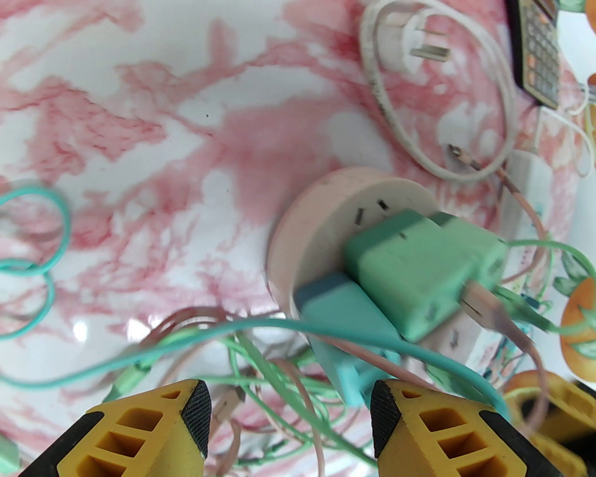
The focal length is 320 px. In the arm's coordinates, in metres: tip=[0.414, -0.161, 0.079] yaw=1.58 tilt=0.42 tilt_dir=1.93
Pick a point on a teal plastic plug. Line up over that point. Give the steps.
Teal plastic plug: at (334, 300)
Where the gripper would land: (215, 287)
Error right in the image ≈ 0.034 m
Error up in the image ≈ 0.013 m (measured parallel to the ground, though from here the point appears below the landing spot)
Image right, in the arm's axes = (cos(yaw), sin(yaw)) = (cos(1.58), sin(1.58)) = (-0.009, 1.000)
Image up, in the arm's axes = (-sin(yaw), cos(yaw)) = (-1.000, -0.009)
Move = error right * image right + error up * image up = 0.034 * (-0.009, 1.000) + 0.013 * (-1.000, -0.009) = (-0.013, 0.034) m
Target = tip + move = (0.414, -0.161) + (-0.013, 0.034) = (0.401, -0.127) m
Distance to move = sqrt((-0.013)^2 + 0.034^2) = 0.036 m
Lined up before the move (within 0.02 m)? 0.036 >= 0.02, so no
